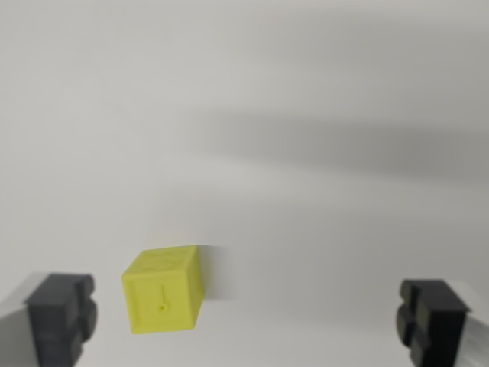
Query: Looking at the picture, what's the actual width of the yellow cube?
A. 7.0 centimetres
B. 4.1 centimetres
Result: A. 7.0 centimetres
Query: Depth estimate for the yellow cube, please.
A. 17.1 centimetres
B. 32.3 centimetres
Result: B. 32.3 centimetres
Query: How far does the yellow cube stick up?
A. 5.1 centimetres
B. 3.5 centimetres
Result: A. 5.1 centimetres
